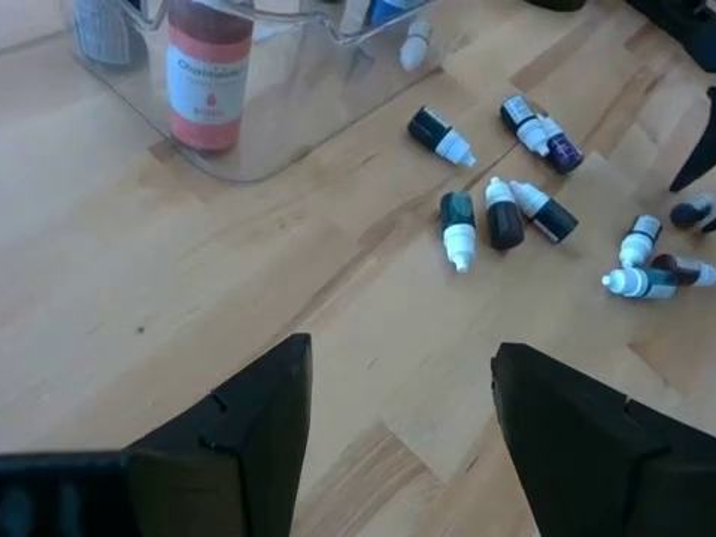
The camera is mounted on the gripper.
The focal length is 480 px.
**Question:** Switching sharp focus from the small dropper bottle at pixel column 430, row 129 to the pink-labelled bottle at pixel column 212, row 35, should the focus distance move nearer or farther?
**Answer:** nearer

**Question:** If the small dropper bottle at pixel column 430, row 129 slid steadily rightward across the picture while the pink-labelled bottle at pixel column 212, row 35 stayed put, would their side-to-side gap shrink at first?
**Answer:** no

**Question:** Which vertical edge of the picture, left or right, is nearest to the pink-labelled bottle at pixel column 212, row 35?
**Answer:** left

